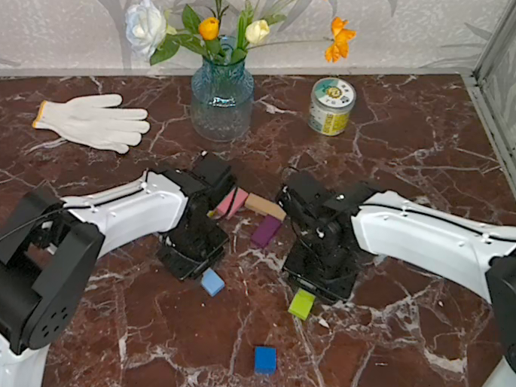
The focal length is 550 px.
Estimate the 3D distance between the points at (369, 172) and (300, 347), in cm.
37.0
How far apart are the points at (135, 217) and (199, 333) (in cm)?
35.1
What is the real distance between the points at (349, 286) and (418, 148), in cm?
42.2
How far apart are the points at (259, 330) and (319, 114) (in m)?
0.43
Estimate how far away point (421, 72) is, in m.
1.26
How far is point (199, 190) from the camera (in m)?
0.71
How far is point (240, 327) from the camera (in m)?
0.88
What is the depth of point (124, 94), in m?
1.20
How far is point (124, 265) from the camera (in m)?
0.95
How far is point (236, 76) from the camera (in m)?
1.02
